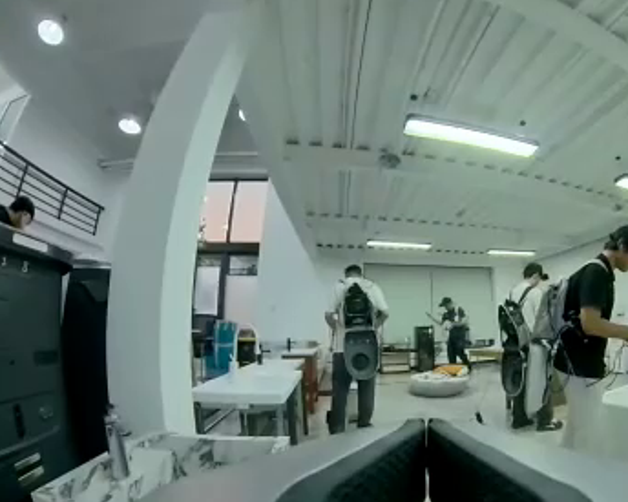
- Give me the range from the camera to point (x=550, y=97). No need to be exact.
- ~1.6 m
- Point (x=402, y=292) is how far from the camera? No need to be exact.
- ~5.6 m
- what is distance of point (x=561, y=42) to the camera
No need to be exact.
- ~1.1 m
- From where this photo was taken, how far away is point (x=243, y=420)? No need to be exact.
- ~1.8 m
